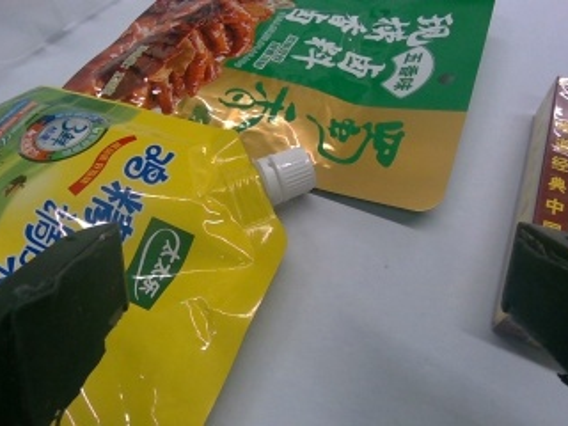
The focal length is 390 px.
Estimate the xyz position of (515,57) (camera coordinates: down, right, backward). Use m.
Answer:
(-0.089, 0.133, -0.222)

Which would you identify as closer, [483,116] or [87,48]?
[483,116]

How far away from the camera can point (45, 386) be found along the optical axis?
0.06 metres

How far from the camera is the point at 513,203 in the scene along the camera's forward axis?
6.54 inches

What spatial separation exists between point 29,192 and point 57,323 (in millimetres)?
120

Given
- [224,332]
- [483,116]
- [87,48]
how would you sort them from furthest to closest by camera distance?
[87,48] > [483,116] > [224,332]

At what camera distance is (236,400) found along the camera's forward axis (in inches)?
5.17

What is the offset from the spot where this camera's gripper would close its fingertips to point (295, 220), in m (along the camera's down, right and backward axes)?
(-0.003, -0.003, -0.057)

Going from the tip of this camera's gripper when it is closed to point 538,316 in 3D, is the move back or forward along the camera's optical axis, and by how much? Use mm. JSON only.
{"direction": "back", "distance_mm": 35}

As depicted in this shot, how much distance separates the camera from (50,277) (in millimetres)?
63

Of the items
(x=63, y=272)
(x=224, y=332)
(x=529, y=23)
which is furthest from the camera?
(x=529, y=23)

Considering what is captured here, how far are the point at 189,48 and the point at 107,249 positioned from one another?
191mm

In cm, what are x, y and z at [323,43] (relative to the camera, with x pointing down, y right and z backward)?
(-10.0, 2.4, -22.7)

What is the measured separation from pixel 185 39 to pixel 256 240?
0.16 m

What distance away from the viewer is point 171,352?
0.13m

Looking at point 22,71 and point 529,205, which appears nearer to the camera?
point 529,205

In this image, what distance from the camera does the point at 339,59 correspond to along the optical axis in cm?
21.9

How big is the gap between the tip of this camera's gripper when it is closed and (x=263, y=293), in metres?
0.04

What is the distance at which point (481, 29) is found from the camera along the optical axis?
20.4 centimetres

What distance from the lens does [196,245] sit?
0.15 m

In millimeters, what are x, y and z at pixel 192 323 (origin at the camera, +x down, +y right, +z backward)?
(38, -31, -132)

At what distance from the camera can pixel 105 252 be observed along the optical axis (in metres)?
0.08

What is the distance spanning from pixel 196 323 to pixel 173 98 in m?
0.13

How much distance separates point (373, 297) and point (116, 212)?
0.10m

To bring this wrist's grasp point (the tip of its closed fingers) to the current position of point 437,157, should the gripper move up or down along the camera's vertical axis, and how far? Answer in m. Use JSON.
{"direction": "up", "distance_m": 0.031}

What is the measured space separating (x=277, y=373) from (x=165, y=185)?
0.08 m
